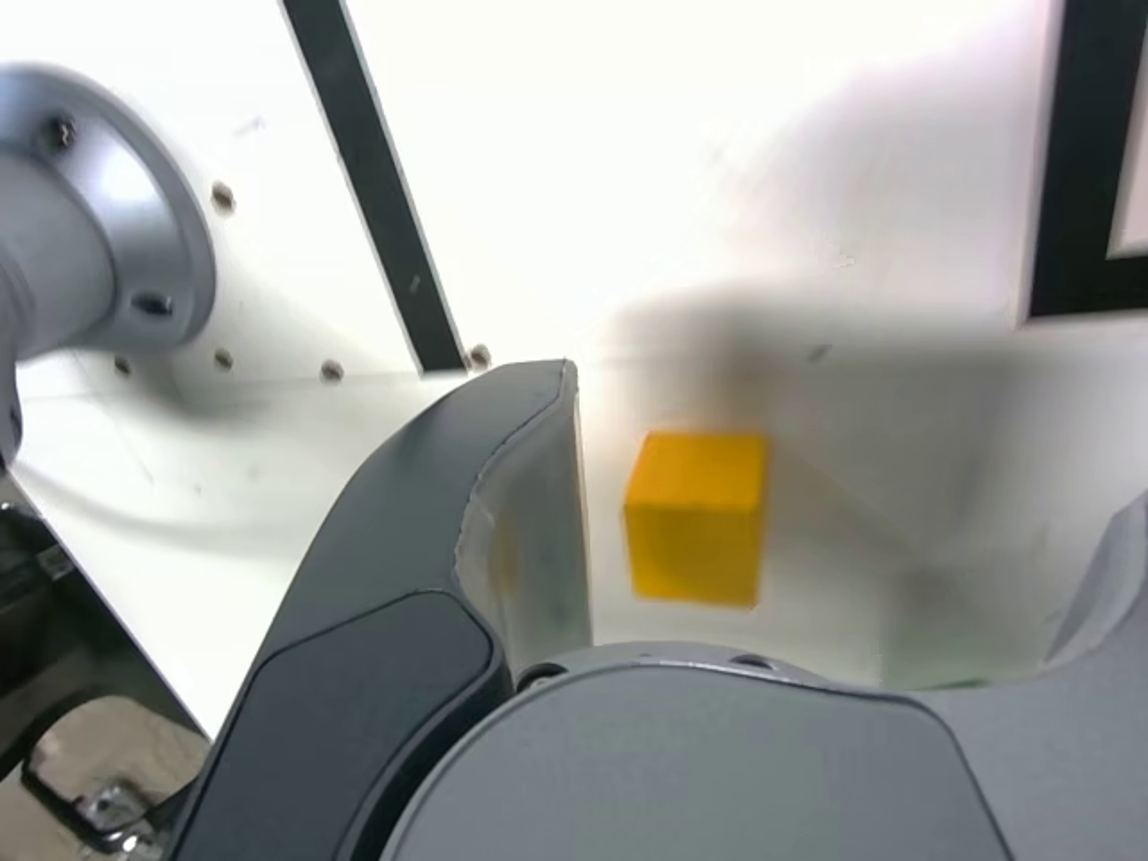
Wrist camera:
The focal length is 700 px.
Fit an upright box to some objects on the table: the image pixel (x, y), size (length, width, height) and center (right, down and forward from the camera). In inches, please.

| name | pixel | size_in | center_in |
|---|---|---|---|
| yellow cube | [695, 503] | [1.6, 1.5, 1.6] | [1.6, 1.0, 9.0] |

